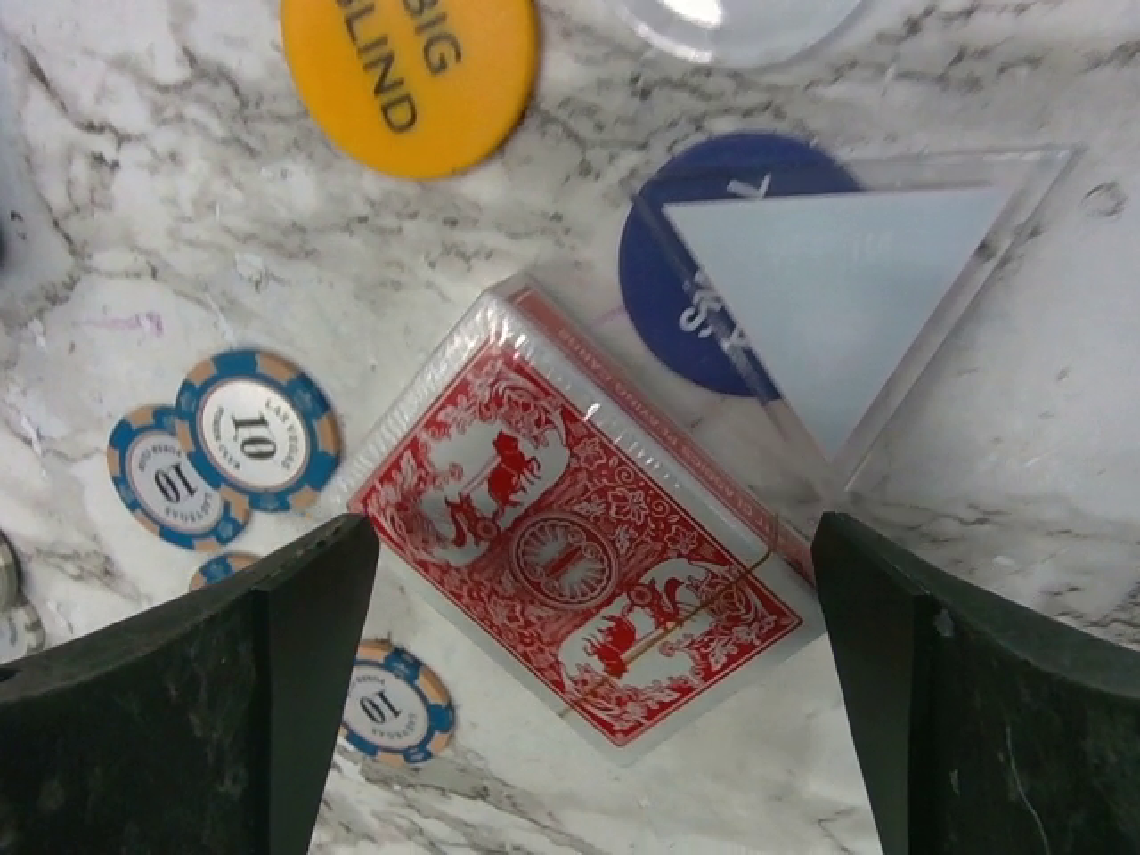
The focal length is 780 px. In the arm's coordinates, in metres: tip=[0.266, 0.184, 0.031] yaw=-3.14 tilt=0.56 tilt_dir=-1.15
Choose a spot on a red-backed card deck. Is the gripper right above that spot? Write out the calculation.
Red-backed card deck: at (611, 569)
Going straight down, the gripper lands at: (596, 530)
Error right in the image ≈ 0.004 m
Error up in the image ≈ -0.007 m
Image right, in the arm's axes = (cos(yaw), sin(yaw)) = (cos(-3.14), sin(-3.14)) = (-1.000, -0.002)
Image up, in the arm's axes = (-sin(yaw), cos(yaw)) = (0.002, -1.000)
Move = error right * image right + error up * image up = 0.004 * (-1.000, -0.002) + (-0.007) * (0.002, -1.000) = (-0.004, 0.007) m
New position = tip + move = (0.266, 0.184) + (-0.004, 0.007) = (0.262, 0.191) m
Distance to move = sqrt((-0.004)^2 + 0.007^2) = 0.008 m
Lined up (within 0.02 m)? 0.008 < 0.02, so yes
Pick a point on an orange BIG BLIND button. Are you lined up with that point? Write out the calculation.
Orange BIG BLIND button: at (412, 70)
Going straight down, the gripper lands at: (596, 530)
Error right in the image ≈ -0.036 m
Error up in the image ≈ 0.083 m
Image right, in the arm's axes = (cos(yaw), sin(yaw)) = (cos(-3.14), sin(-3.14)) = (-1.000, -0.002)
Image up, in the arm's axes = (-sin(yaw), cos(yaw)) = (0.002, -1.000)
Move = error right * image right + error up * image up = -0.036 * (-1.000, -0.002) + 0.083 * (0.002, -1.000) = (0.036, -0.083) m
New position = tip + move = (0.266, 0.184) + (0.036, -0.083) = (0.302, 0.101) m
Distance to move = sqrt(0.036^2 + (-0.083)^2) = 0.090 m
Lined up (within 0.02 m)? 0.090 >= 0.02, so no
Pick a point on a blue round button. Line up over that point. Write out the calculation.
Blue round button: at (754, 164)
Going straight down, the gripper lands at: (596, 530)
Error right in the image ≈ 0.026 m
Error up in the image ≈ 0.066 m
Image right, in the arm's axes = (cos(yaw), sin(yaw)) = (cos(-3.14), sin(-3.14)) = (-1.000, -0.002)
Image up, in the arm's axes = (-sin(yaw), cos(yaw)) = (0.002, -1.000)
Move = error right * image right + error up * image up = 0.026 * (-1.000, -0.002) + 0.066 * (0.002, -1.000) = (-0.026, -0.066) m
New position = tip + move = (0.266, 0.184) + (-0.026, -0.066) = (0.240, 0.118) m
Distance to move = sqrt((-0.026)^2 + (-0.066)^2) = 0.071 m
Lined up before moving (within 0.02 m)? 0.071 >= 0.02, so no
